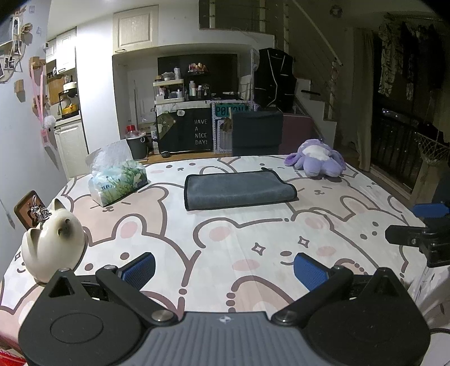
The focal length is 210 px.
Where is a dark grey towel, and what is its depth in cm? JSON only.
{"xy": [239, 190], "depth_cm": 58.3}
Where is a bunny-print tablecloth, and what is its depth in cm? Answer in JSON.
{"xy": [225, 239], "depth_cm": 43.2}
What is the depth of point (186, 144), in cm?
228.3
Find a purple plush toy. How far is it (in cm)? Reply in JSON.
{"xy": [316, 160], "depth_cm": 66.1}
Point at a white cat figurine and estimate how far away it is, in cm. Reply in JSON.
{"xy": [53, 242], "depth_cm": 29.5}
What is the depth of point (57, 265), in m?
0.297
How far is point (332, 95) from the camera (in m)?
2.113
